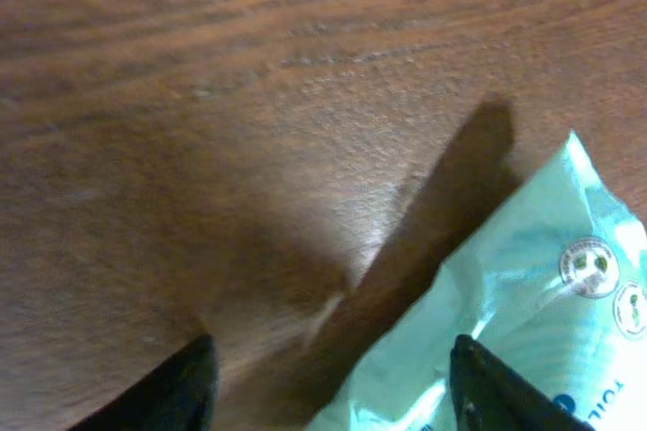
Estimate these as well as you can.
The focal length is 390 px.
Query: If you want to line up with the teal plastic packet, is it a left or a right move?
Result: To reach the teal plastic packet, the hand has to go right.
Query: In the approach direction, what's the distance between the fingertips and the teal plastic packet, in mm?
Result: Along the gripper's pointing direction, the teal plastic packet lies ahead of the fingertips by 10 mm.
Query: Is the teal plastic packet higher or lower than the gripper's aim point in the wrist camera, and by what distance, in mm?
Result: The TCP, moving up or down in the tool frame to center on the teal plastic packet, needs to go 13 mm up.
